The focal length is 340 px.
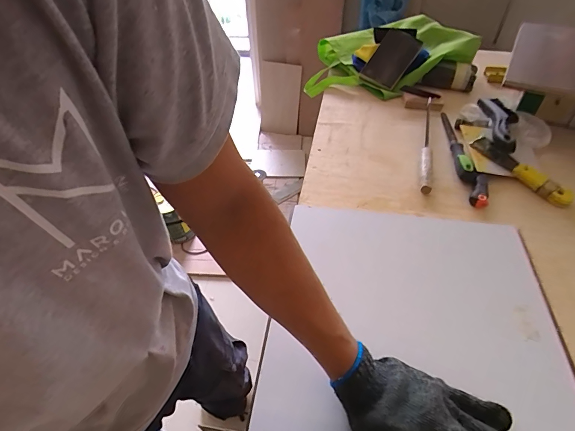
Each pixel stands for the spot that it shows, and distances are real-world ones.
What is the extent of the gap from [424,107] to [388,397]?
2.206ft

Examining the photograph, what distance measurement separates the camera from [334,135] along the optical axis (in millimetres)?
748

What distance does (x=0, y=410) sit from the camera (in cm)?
23.0

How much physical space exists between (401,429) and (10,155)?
348mm

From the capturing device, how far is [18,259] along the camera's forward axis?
0.187 meters

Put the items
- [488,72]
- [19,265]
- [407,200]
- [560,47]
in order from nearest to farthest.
[19,265]
[407,200]
[560,47]
[488,72]

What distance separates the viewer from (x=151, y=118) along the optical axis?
0.199 meters

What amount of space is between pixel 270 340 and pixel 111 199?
0.265 m

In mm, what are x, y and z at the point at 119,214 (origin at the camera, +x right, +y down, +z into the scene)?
(-110, 0, 225)

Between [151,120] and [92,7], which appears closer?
[92,7]

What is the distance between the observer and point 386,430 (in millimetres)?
309

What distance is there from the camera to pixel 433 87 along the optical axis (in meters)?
0.881

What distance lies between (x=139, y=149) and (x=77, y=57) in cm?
6.8

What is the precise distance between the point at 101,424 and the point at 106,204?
0.320m

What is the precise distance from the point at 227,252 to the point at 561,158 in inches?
27.07

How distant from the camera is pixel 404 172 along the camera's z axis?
65.5cm

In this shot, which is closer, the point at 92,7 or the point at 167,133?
the point at 92,7

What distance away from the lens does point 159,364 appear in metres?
0.435

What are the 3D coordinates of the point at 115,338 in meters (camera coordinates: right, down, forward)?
(-0.147, 0.105, 0.293)

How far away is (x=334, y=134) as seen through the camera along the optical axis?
2.469 ft

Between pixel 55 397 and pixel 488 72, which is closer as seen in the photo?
pixel 55 397

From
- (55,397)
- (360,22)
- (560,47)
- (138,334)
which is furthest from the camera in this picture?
(360,22)

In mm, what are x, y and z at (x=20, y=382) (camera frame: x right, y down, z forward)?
(-174, 109, 223)
